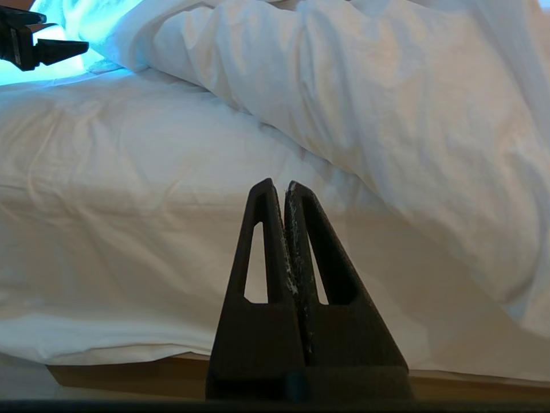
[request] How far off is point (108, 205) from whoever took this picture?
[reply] roughly 37.6 centimeters
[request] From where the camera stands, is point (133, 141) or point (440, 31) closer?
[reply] point (440, 31)
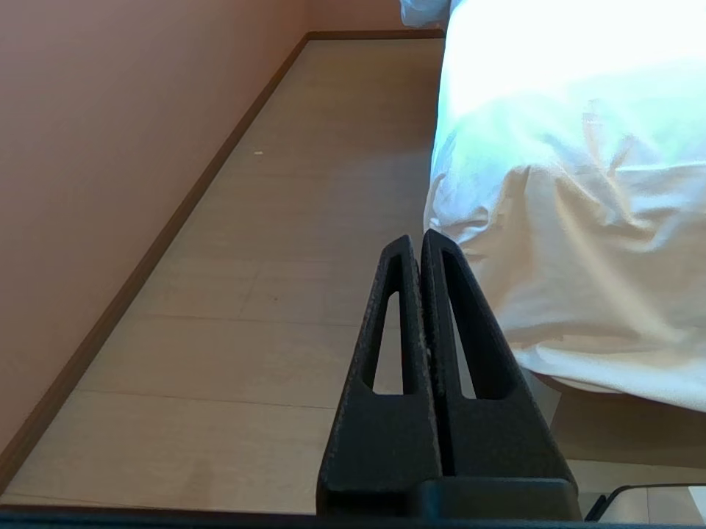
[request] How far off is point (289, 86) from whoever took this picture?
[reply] roughly 177.9 centimeters
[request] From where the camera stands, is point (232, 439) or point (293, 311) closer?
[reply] point (232, 439)
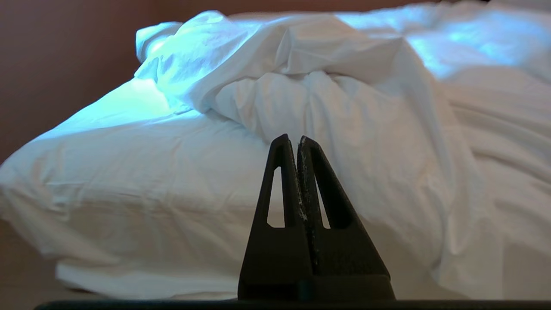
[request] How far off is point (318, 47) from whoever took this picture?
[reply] roughly 50.8 centimeters
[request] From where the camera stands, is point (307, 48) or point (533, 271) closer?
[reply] point (533, 271)
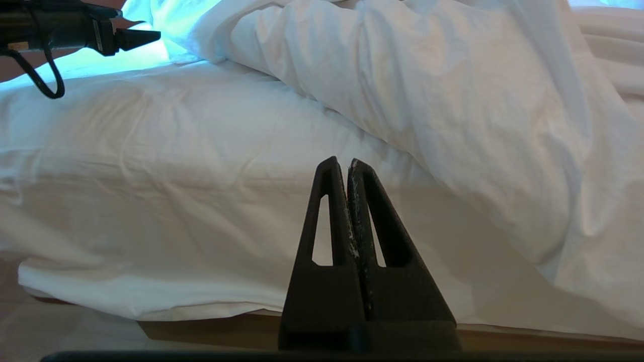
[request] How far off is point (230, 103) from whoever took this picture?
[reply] roughly 43.1 centimeters
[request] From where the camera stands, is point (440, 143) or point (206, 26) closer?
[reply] point (440, 143)
